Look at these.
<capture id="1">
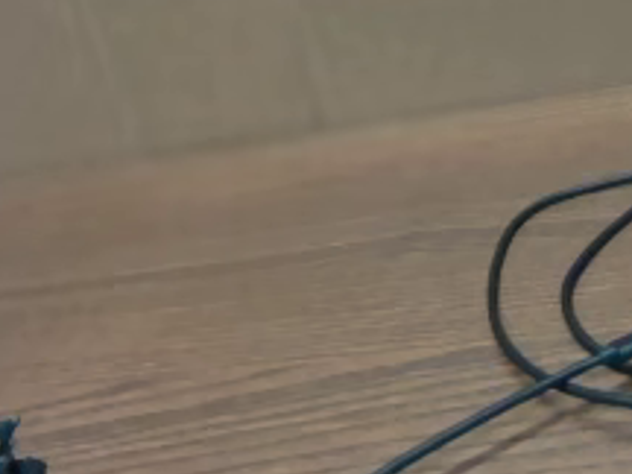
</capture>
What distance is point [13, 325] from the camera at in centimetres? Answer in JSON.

{"value_cm": 54}

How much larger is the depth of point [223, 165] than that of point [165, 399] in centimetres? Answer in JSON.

{"value_cm": 20}

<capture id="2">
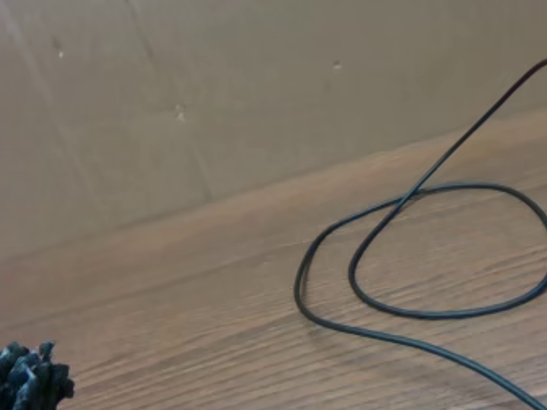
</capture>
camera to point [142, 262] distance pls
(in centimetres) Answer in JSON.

{"value_cm": 58}

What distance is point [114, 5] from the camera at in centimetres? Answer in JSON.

{"value_cm": 57}

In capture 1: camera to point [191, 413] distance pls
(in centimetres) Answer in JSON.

{"value_cm": 43}

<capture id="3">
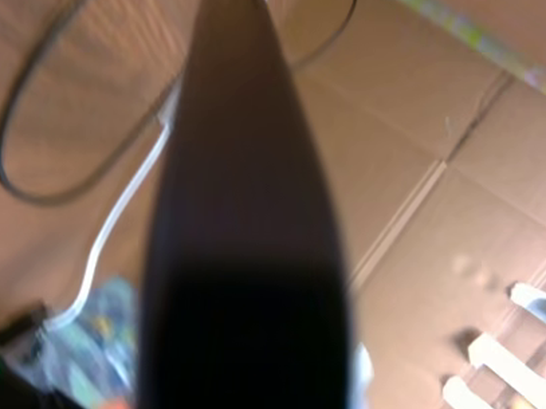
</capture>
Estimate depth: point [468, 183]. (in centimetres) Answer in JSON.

{"value_cm": 95}

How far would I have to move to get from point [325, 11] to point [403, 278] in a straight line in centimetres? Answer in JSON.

{"value_cm": 58}

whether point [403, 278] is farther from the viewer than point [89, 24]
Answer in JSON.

{"value": true}

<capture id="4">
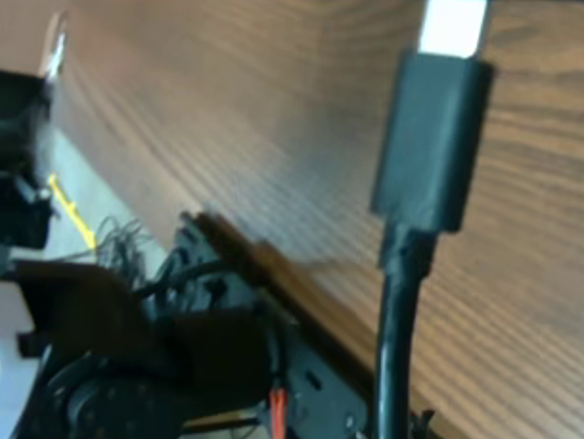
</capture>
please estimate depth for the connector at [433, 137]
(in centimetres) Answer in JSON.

{"value_cm": 7}

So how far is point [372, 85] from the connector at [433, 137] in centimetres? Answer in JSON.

{"value_cm": 30}

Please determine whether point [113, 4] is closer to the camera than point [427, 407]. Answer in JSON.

{"value": false}

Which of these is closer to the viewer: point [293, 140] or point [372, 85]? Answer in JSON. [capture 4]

{"value": "point [372, 85]"}

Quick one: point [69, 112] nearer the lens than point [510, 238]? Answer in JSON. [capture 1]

{"value": false}

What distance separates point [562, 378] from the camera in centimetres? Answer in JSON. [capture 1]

{"value_cm": 36}

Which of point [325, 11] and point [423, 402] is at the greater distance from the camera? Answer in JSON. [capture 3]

{"value": "point [325, 11]"}

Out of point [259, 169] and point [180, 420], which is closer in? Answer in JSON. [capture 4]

{"value": "point [180, 420]"}

